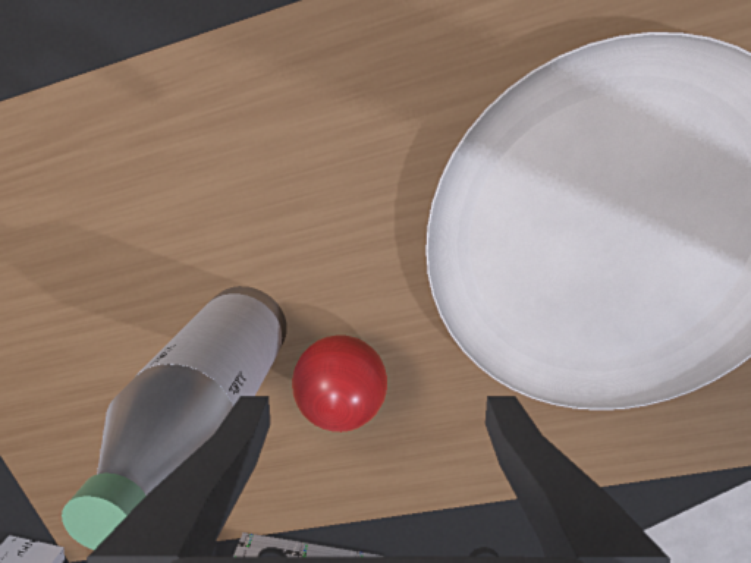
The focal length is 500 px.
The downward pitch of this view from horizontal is 68°.
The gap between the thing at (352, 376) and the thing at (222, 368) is 0.016 meters.
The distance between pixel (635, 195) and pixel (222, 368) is 0.272 meters.
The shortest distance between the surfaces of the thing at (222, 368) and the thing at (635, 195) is 0.112 meters.
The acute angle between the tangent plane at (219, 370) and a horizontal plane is 90°.
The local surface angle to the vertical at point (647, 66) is 66°.
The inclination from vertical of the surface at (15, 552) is 0°.
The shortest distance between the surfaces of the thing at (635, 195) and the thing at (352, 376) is 0.051 meters.
